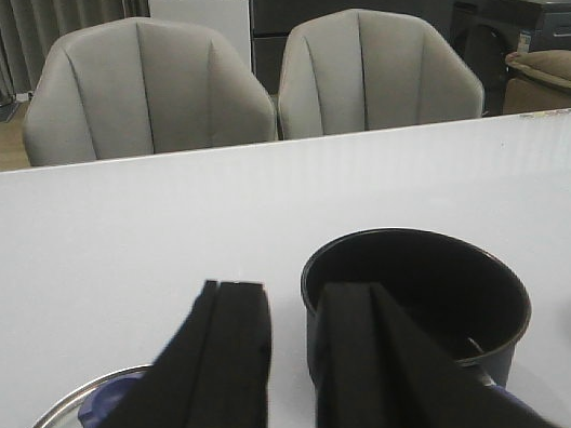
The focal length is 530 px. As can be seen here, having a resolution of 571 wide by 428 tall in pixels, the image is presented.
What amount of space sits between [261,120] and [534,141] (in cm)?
50.5

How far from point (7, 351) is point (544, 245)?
1.869 feet

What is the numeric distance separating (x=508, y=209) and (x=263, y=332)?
670 millimetres

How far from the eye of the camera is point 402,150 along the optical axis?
88.0cm

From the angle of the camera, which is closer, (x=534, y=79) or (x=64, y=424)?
(x=64, y=424)

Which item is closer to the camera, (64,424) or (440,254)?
(64,424)

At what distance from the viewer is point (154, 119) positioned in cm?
110.5

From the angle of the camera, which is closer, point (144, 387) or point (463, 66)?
point (144, 387)

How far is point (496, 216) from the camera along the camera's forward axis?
68.4 cm

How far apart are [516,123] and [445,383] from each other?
39.75 inches

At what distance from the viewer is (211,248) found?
626 millimetres

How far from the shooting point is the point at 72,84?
3.277 ft

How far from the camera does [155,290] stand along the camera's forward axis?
0.557 meters

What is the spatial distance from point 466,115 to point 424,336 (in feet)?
3.836

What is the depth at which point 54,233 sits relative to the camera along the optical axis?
661 mm

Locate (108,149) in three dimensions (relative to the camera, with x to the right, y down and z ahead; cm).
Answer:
(-35.0, -12.8, 106.2)

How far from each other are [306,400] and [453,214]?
0.366 meters

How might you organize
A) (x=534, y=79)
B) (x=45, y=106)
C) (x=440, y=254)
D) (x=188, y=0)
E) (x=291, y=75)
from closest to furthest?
(x=440, y=254), (x=45, y=106), (x=291, y=75), (x=534, y=79), (x=188, y=0)

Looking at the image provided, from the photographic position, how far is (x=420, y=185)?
0.768m

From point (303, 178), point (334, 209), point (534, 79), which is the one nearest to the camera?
point (334, 209)

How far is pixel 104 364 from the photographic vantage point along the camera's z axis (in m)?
0.467

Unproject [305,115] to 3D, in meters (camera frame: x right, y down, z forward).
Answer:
(0.043, -0.210, 1.126)

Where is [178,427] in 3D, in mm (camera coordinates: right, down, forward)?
(-14, 28, 73)
